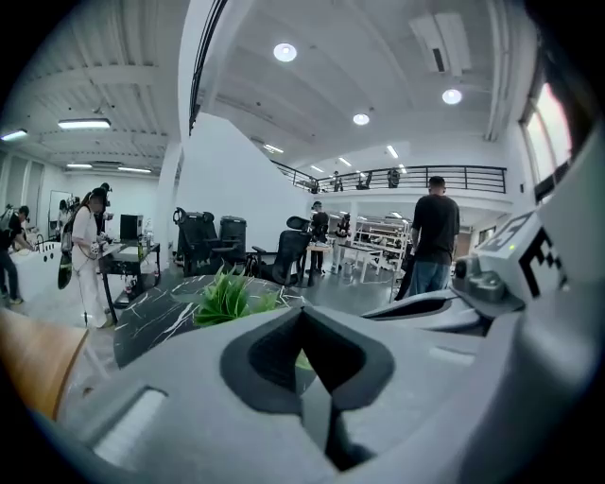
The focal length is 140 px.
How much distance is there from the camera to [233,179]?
3279 millimetres

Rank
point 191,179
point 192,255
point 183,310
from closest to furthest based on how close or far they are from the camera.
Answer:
point 183,310 < point 192,255 < point 191,179

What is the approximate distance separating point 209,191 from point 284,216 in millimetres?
2296

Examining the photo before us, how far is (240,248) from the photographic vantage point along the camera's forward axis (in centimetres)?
305.3

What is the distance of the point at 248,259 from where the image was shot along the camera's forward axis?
8.175 ft

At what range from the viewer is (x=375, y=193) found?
4611 millimetres

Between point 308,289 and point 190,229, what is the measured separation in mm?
2495

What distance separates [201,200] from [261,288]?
3.148 metres

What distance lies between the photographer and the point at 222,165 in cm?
305.6

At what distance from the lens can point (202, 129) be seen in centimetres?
257.5

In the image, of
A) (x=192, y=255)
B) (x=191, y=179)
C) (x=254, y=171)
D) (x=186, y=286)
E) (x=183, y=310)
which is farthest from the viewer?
(x=254, y=171)

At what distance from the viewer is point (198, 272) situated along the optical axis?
139.5cm

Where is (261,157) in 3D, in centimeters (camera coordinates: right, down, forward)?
(-119.7, -240.0, 374.5)

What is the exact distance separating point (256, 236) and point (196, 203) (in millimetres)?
1759

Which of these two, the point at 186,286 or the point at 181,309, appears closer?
the point at 181,309

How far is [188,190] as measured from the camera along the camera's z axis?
8.552 ft

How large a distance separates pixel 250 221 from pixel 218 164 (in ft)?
5.581

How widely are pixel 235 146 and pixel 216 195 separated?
57.85 inches

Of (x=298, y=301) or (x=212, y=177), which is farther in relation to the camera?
(x=212, y=177)

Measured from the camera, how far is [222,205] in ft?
10.374

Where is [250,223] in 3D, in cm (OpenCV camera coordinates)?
(-141.6, -43.3, 371.1)

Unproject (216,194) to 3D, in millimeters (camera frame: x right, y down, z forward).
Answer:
(-2049, -1088, 3043)

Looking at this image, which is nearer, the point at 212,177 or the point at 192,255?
the point at 192,255
